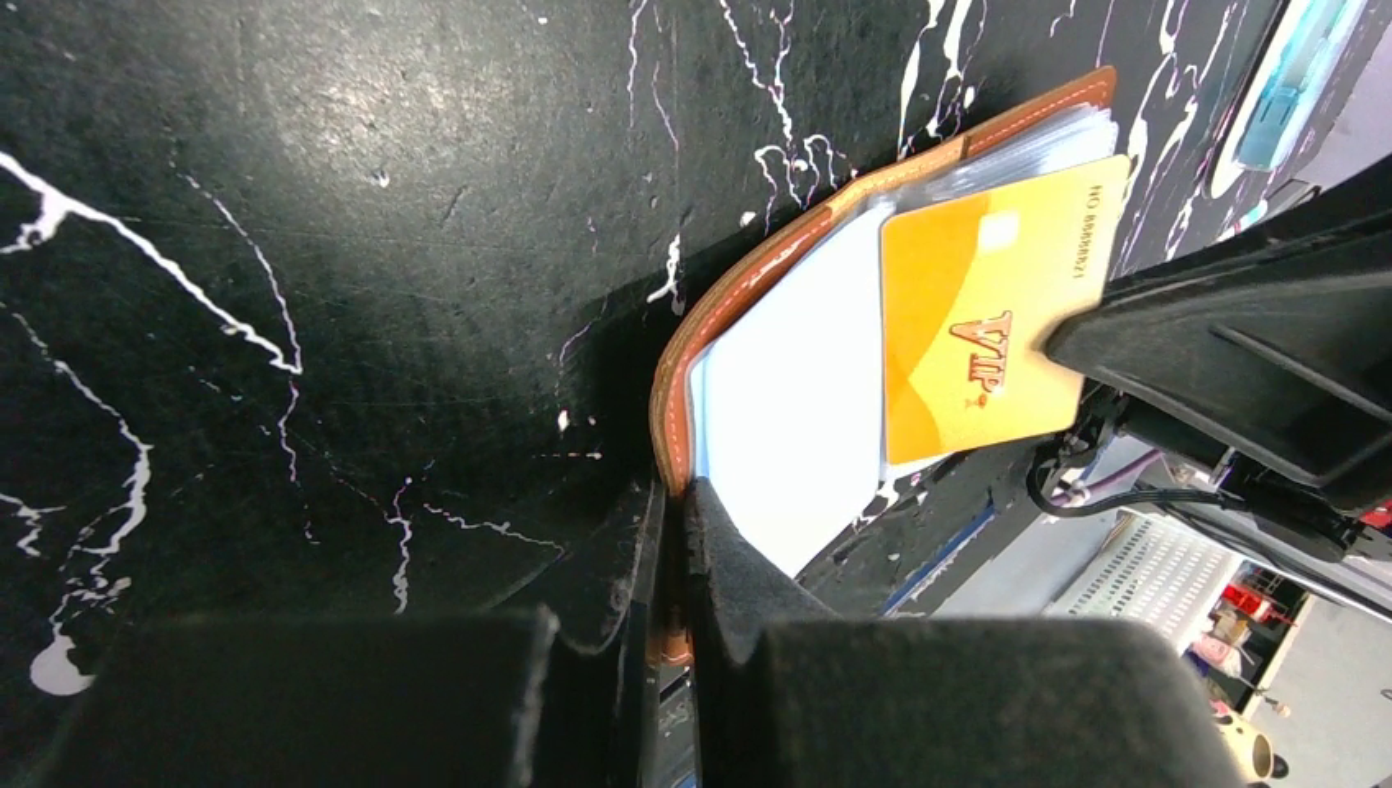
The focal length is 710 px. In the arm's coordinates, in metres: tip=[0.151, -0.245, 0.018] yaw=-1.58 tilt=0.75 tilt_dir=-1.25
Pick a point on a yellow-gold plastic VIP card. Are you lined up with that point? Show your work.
Yellow-gold plastic VIP card: pixel (993, 258)
Where the gripper would land if lowered vertically: (656, 472)
Error right in the image ≈ 0.081 m
Error up in the image ≈ 0.033 m
Image right, in the arm's axes = (cos(yaw), sin(yaw)) = (cos(-1.58), sin(-1.58)) = (-0.009, -1.000)
Image up, in the arm's axes = (-sin(yaw), cos(yaw)) = (1.000, -0.009)
Move = error right × image right + error up × image up = 0.081 × (-0.009, -1.000) + 0.033 × (1.000, -0.009) = (0.032, -0.081) m
Goal = tip + move = (0.151, -0.245) + (0.032, -0.081) = (0.183, -0.326) m
Distance to move = √(0.032² + (-0.081)²) = 0.087 m
Lined up (within 0.02 m)? 0.087 ≥ 0.02, so no
